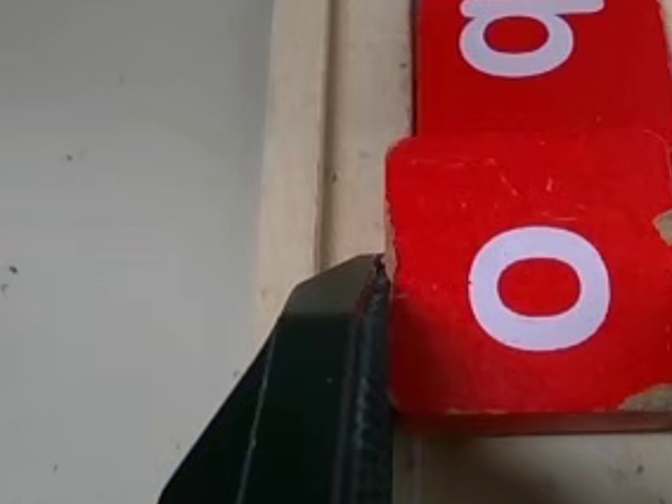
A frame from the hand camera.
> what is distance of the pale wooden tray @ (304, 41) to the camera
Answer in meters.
I'd say 0.125 m.
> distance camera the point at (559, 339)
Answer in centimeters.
Close to 8.9 cm.
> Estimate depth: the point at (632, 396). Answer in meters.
0.086 m, roughly.
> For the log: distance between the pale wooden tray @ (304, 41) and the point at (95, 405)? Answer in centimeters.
They're about 5.3 cm apart.
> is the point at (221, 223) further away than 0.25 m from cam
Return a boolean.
false
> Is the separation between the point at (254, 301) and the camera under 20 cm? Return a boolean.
true
